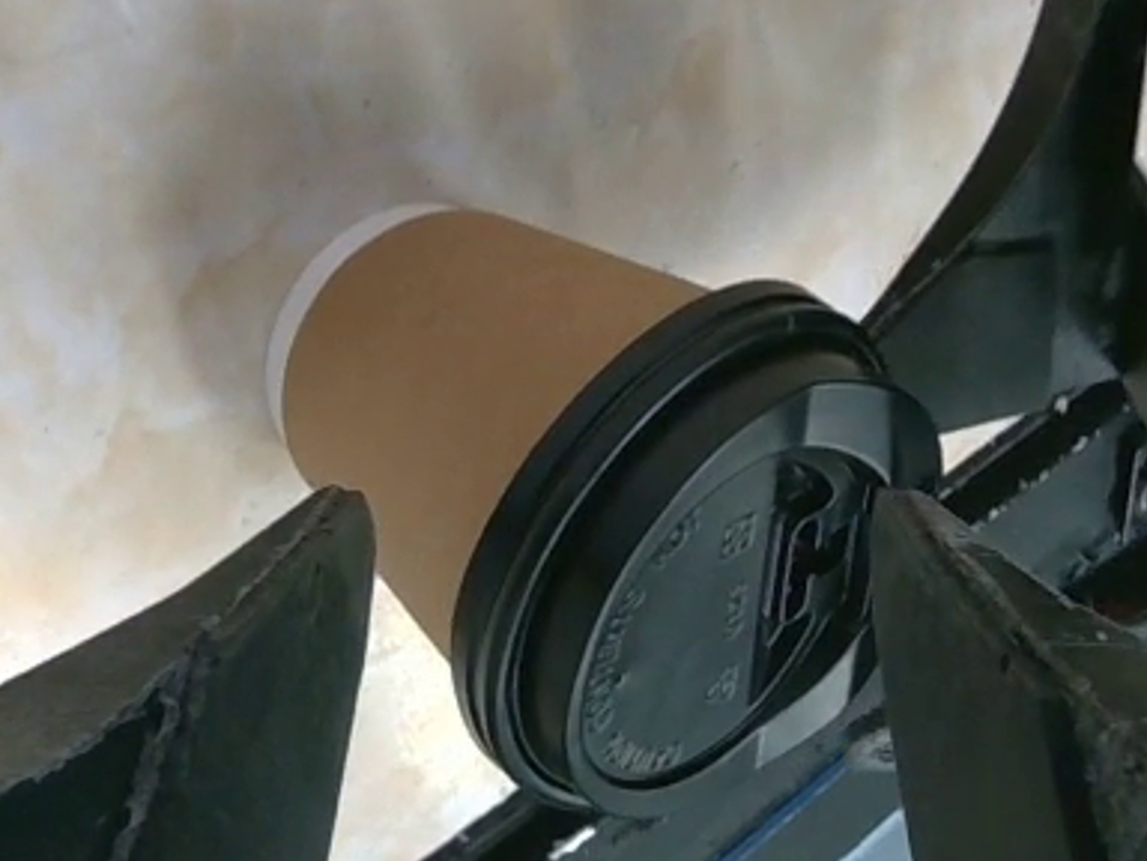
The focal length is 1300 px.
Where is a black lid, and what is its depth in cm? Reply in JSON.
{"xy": [664, 596], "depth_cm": 18.0}
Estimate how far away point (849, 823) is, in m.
0.48
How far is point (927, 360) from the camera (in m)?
0.27
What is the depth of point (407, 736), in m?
0.31
